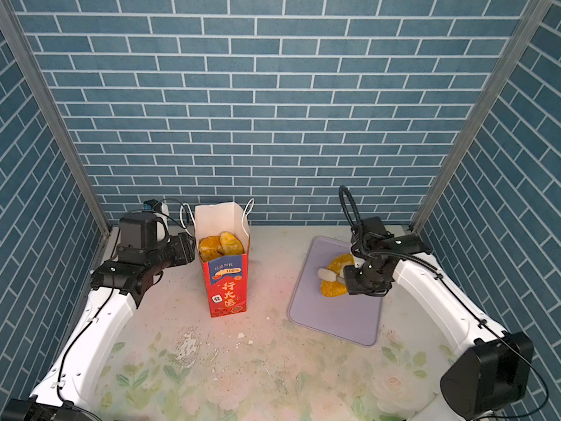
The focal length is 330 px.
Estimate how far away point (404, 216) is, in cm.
125.6
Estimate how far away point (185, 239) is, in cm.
71.2
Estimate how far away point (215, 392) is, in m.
0.858
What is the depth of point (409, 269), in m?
0.558
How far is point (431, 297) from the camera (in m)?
0.524
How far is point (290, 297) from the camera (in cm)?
104.1
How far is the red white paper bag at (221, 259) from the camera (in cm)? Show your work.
Opposite edges: (217, 203), (225, 315)
Real span ~ 33.1 cm
Apparent span = sqrt((225 - 217)**2 + (315 - 203)**2) = 112 px
Depth = focal length * real span / apparent span = 330 * 33.1 / 112 = 97.5 cm
